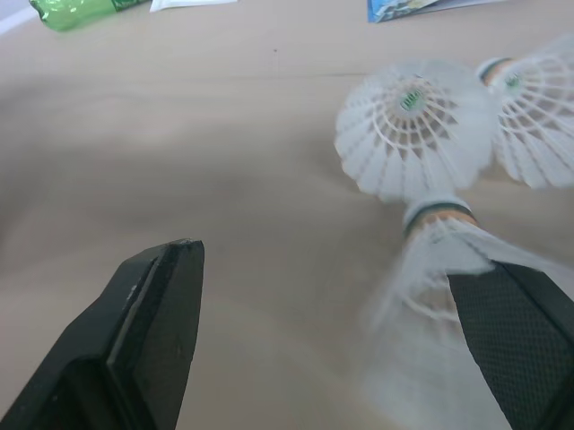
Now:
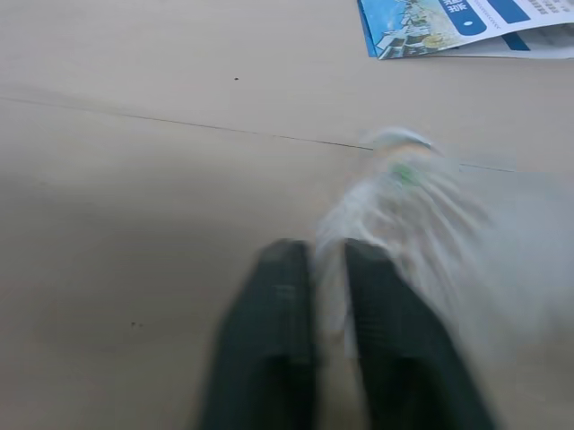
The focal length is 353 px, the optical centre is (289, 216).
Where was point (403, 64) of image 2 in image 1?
[393, 24]
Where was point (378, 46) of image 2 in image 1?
[376, 14]
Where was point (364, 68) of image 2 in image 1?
[364, 30]
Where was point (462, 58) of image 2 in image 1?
[440, 13]
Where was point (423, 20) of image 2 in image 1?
out of view
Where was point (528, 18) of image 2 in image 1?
out of view
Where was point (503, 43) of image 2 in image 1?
out of view
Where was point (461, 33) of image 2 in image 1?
out of view
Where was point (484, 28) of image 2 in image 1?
out of view
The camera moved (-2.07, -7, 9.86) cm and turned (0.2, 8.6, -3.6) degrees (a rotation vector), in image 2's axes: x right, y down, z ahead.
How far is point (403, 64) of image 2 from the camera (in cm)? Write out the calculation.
In image 1: (393, 24)
Lens distortion: small
Without the rotation = (393, 24) rotated by (-0.2, -8.6, 3.6) degrees = (349, 37)
Disparity in x = 349 − 403 = -54 px
Pixels from centre = 349 − 289 = 60 px
Depth = (focal length × move right − pixels from centre × move ahead) ÷ disparity = (353 × (-2.07) − 60 × 9.86) ÷ (-54) = (-730.71 − 591.6) ÷ (-54) = -1322.31 ÷ (-54) = 24.5 cm
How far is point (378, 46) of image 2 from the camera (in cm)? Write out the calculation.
In image 1: (376, 14)
Lens distortion: small
Without the rotation = (376, 14) rotated by (-0.2, -8.6, 3.6) degrees = (333, 25)
Disparity in x = 333 − 378 = -45 px
Pixels from centre = 333 − 289 = 44 px
Depth = (focal length × move right − pixels from centre × move ahead) ÷ disparity = (353 × (-2.07) − 44 × 9.86) ÷ (-45) = (-730.71 − 433.84) ÷ (-45) = -1164.55 ÷ (-45) = 25.9 cm
